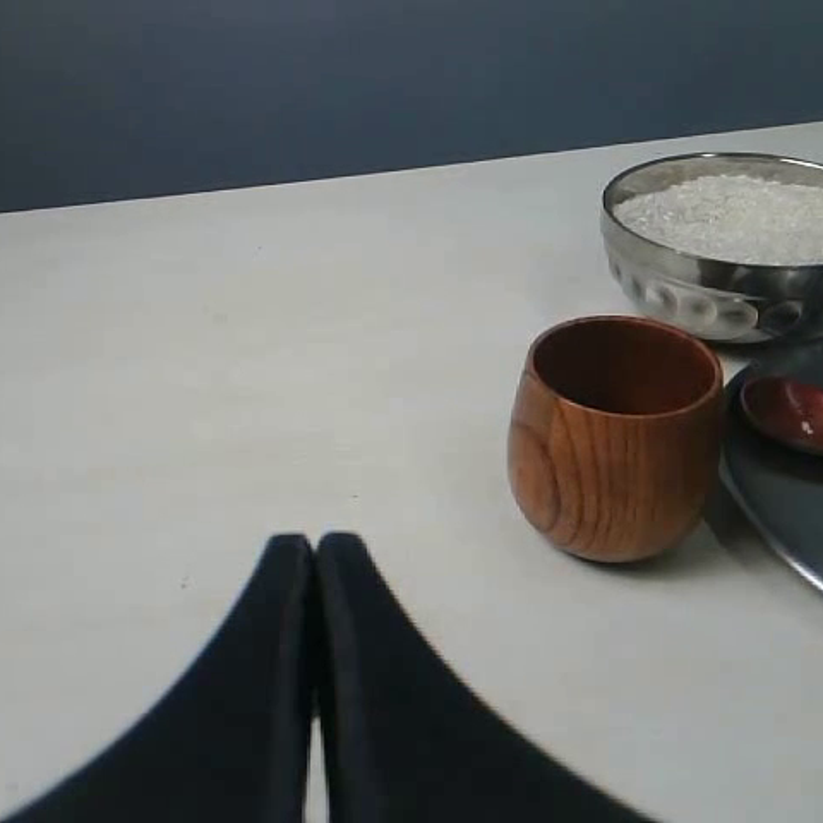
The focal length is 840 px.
Left/right offset of the brown wooden cup near <602, 496> with respect to the end effector (metres)? Answer: Just about 0.103 m to the right.
Figure out the distance from the fingertips to the steel bowl near <727, 300>. In metres, please. Answer: Something like 0.344 m.
How much farther forward along the tool axis is the spoon near <792, 412> than the fingertips (metres)? Answer: Still 0.249 m.
teleop check: sideways distance from claw to the spoon near <792, 412> (metres)? Answer: 0.216 m to the right, roughly.
Say the depth of the brown wooden cup near <602, 496>. In metres, please. Answer: Looks like 0.297 m.
